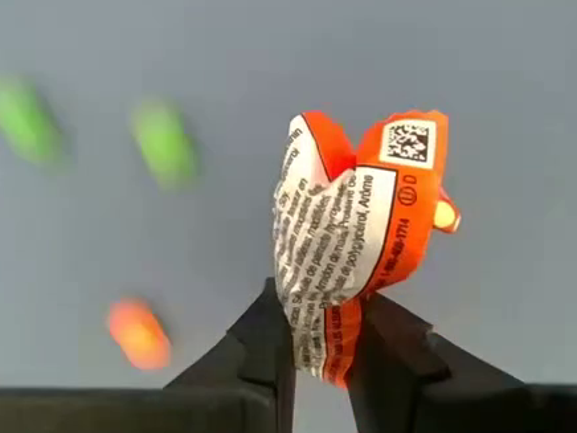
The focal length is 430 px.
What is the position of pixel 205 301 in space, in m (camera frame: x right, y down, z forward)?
(-0.025, 0.026, 0.130)

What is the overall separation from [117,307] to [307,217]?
84 mm

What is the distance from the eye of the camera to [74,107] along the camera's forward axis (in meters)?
0.113

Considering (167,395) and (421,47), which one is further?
(421,47)

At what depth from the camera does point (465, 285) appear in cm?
13.7

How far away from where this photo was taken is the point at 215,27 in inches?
4.38

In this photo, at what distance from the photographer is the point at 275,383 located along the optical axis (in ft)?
0.203

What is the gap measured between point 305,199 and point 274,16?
0.209 feet

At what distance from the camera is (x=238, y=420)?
37mm

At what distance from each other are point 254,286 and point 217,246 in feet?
0.055

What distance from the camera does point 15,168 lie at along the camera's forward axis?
11.5 cm

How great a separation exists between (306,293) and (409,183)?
2.6 centimetres

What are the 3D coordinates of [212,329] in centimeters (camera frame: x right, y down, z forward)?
(-2.4, 3.5, 13.3)

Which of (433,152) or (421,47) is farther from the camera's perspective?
(421,47)

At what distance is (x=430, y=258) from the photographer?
13.3 cm

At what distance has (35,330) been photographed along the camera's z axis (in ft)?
0.417

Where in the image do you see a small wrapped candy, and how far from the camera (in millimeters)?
[355, 224], 67 millimeters

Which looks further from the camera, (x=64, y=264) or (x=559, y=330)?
(x=559, y=330)
